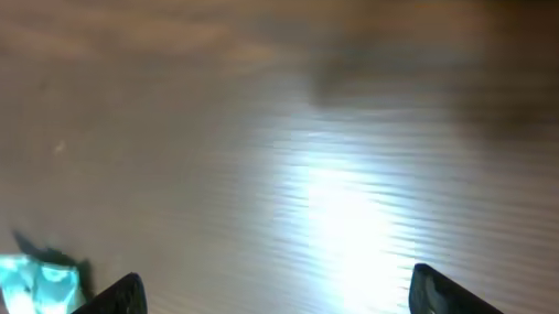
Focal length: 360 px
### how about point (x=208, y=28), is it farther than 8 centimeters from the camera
yes

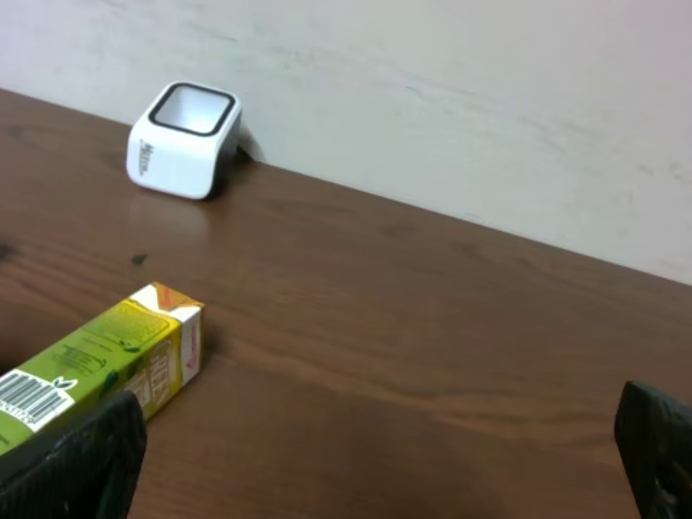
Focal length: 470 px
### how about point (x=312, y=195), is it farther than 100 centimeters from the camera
no

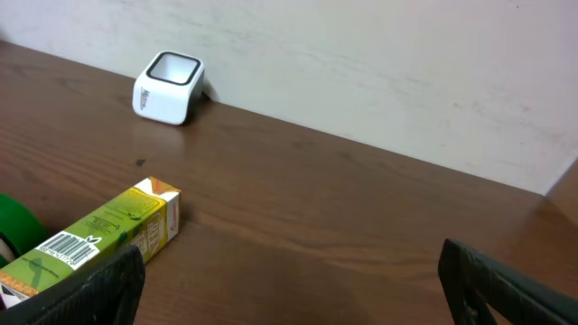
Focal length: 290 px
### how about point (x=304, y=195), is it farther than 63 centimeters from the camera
no

